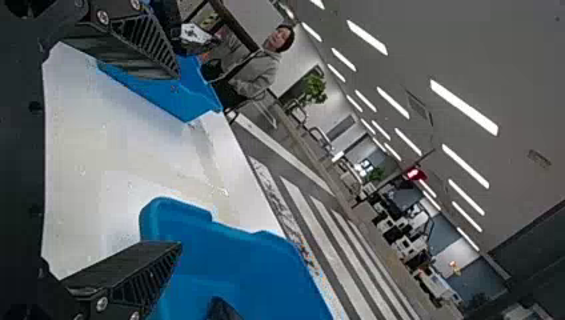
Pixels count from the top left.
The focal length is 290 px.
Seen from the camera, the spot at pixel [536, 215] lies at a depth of 4741 mm.
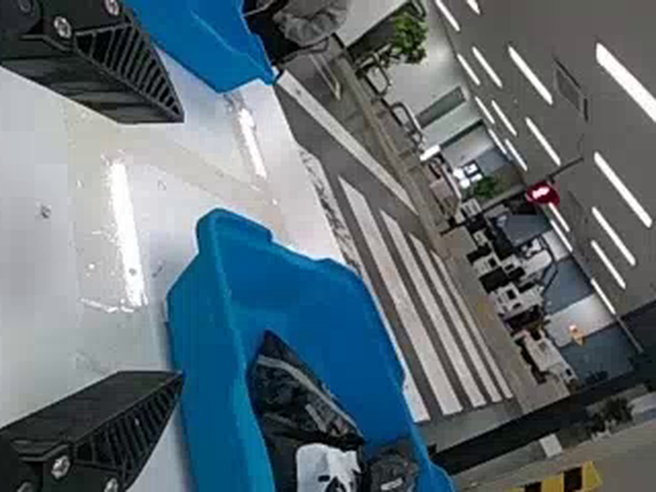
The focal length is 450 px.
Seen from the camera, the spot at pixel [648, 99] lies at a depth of 3798 mm.
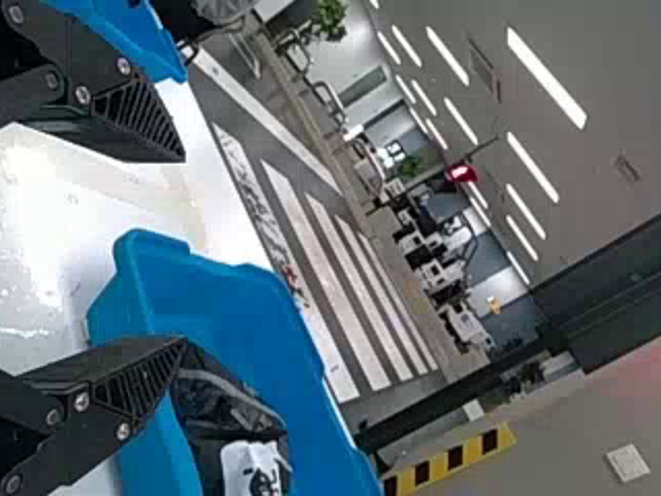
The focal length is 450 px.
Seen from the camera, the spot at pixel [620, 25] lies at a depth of 2933 mm.
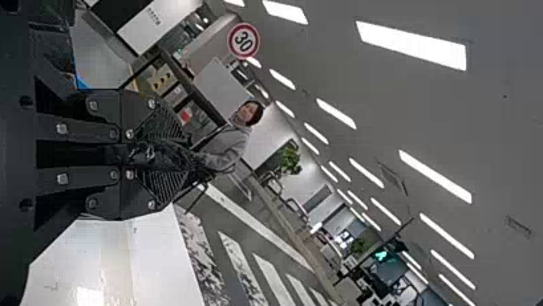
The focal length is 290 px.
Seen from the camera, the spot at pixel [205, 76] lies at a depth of 1920 mm.
